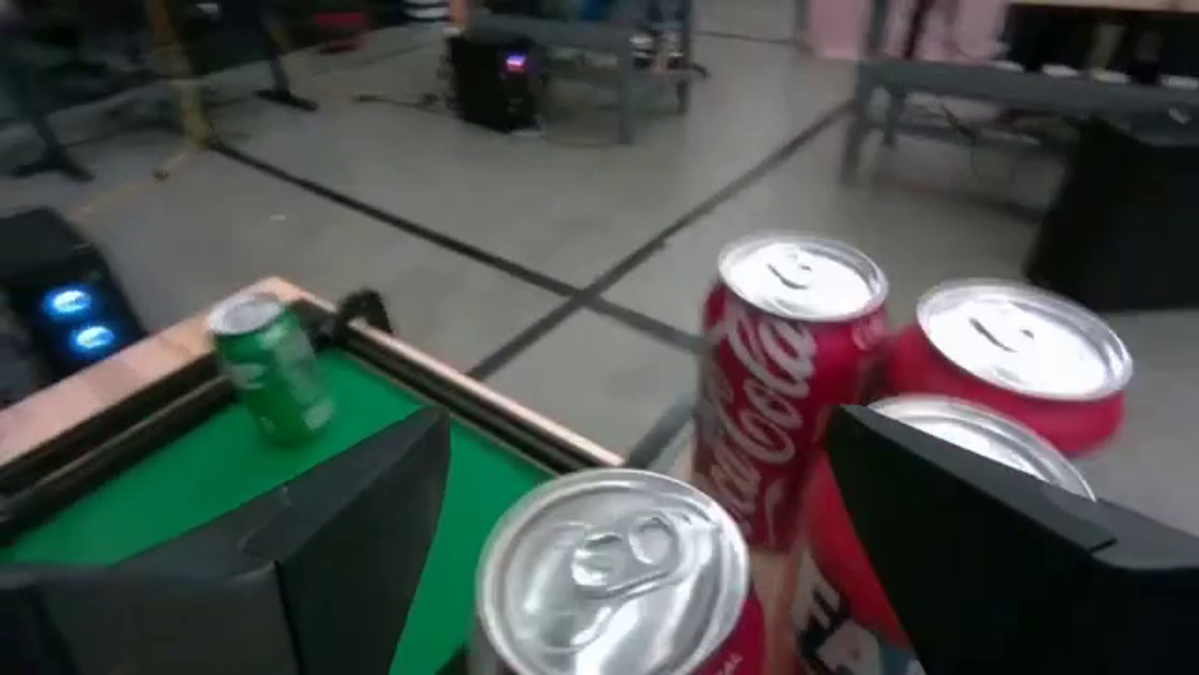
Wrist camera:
Seen from the camera, the Coca-Cola can seen at (851, 638) lies at a depth of 14.3 centimetres.
Along its longest axis, the green can seen at (265, 347) measures 12.9 centimetres.
As far as I can tell, the red cola can seen at (1005, 347) is 17.6 centimetres from the camera.
